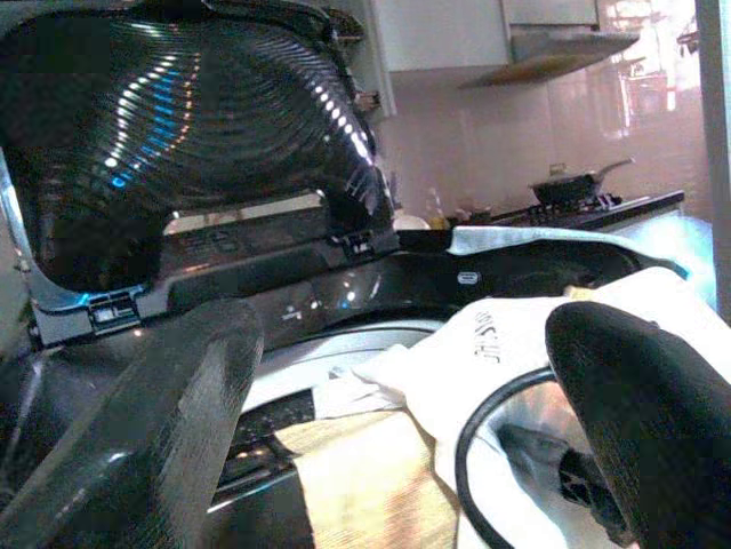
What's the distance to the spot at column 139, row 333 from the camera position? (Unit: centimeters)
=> Looks like 53.5 cm.
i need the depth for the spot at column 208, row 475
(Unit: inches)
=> I'd estimate 3.0 in.
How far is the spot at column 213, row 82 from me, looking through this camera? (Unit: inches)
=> Depth: 21.2 in.
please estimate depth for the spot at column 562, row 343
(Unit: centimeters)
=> 9.7 cm.
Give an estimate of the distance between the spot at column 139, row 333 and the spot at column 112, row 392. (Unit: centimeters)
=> Somewhere around 52.8 cm.
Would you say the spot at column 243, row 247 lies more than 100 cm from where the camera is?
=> No
